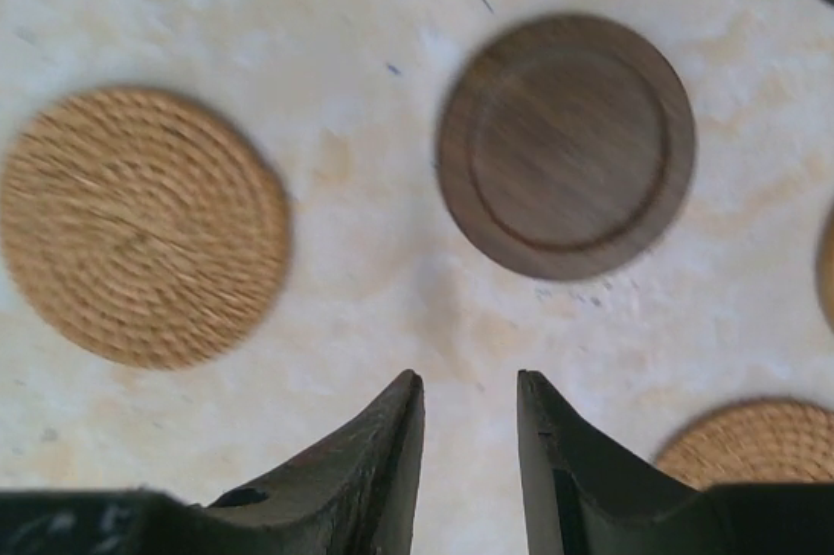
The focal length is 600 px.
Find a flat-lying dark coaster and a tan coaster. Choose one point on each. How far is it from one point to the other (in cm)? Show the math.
Flat-lying dark coaster: at (569, 137), depth ≈ 20.4 cm
Tan coaster: at (145, 227), depth ≈ 20.8 cm
Gap in the image plane ≈ 15.1 cm
Depth gap = 20.8 − 20.4 = 0.4 cm
Straight-line distance = √(gap in the image plane² + depth gap²) = √(15.1² + 0.4²) = 15.1 cm
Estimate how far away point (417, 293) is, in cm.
22.0
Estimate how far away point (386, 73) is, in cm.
20.4
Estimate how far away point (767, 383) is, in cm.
23.1
